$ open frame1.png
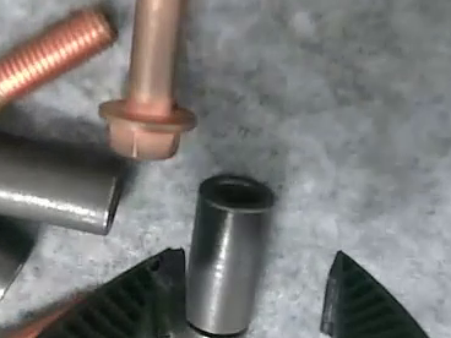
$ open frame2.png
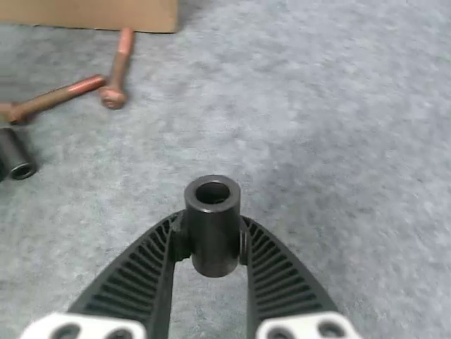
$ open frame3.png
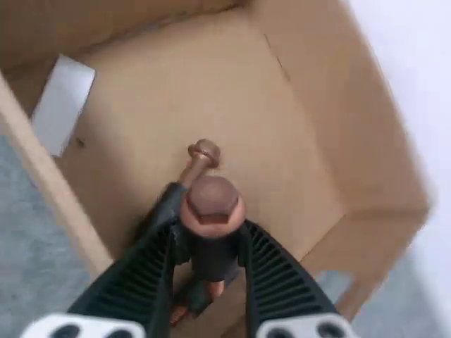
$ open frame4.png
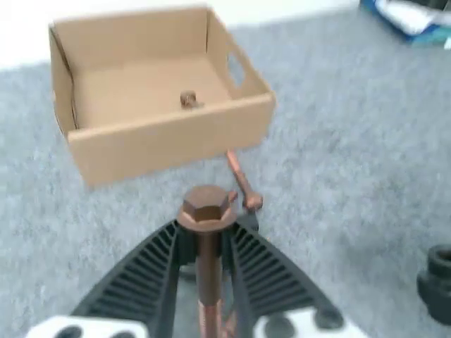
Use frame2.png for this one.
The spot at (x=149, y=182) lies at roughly 232 mm from the camera.
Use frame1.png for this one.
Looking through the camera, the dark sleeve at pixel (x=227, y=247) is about 123 mm away.
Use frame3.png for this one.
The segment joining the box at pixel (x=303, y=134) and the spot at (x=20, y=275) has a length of 204 mm.
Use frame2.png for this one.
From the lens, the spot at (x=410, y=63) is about 282 mm away.
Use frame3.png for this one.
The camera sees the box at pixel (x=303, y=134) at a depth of 256 mm.
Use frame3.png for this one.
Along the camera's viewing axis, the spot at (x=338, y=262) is 213 mm out.
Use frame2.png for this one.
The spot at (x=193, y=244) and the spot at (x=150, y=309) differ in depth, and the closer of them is the spot at (x=150, y=309).
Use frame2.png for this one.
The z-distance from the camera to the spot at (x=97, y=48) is 265 mm.
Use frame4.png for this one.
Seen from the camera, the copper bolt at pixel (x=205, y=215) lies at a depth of 114 mm.
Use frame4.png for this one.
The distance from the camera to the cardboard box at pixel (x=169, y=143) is 298 mm.
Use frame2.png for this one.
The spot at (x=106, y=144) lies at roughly 239 mm from the camera.
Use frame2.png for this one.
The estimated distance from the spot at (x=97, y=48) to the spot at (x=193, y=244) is 217 mm.
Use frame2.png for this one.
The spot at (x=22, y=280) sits 205 mm from the camera.
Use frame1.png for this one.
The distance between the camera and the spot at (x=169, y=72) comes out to 115 mm.
